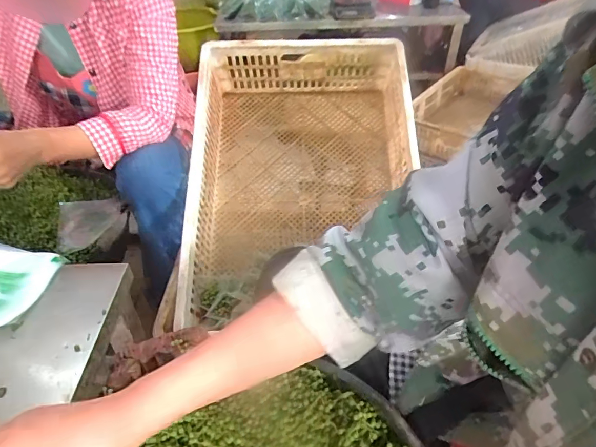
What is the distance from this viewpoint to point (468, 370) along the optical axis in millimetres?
393

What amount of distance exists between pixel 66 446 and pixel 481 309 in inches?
11.31

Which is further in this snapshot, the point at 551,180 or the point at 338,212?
the point at 338,212

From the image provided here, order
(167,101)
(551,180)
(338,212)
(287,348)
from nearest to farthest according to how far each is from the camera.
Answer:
(551,180) < (287,348) < (167,101) < (338,212)

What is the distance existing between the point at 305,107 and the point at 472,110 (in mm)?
1125

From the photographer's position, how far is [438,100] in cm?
173.0

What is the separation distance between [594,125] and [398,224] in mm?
136

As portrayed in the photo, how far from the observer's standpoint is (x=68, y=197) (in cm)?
84.6

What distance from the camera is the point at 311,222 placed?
92.5 centimetres

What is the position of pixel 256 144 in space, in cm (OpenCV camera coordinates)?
(-10.4, -19.8, 101.5)

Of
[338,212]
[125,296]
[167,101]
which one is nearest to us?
[125,296]

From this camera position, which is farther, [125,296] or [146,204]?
[146,204]

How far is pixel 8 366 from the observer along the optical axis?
0.456 m

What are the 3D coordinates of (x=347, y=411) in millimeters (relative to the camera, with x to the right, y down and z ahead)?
(50, 193, 417)

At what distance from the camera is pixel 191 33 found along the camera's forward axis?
178.2cm

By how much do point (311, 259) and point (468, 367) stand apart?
19.6cm

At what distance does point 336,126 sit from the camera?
1029 millimetres

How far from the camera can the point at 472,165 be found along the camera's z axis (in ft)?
0.863

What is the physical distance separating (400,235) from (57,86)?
2.827 ft

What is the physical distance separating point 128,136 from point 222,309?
35.5 cm

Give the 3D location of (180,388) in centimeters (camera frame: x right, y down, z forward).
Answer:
(-8.9, 12.5, 30.8)

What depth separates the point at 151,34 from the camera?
0.725 metres

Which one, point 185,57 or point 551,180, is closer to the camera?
point 551,180
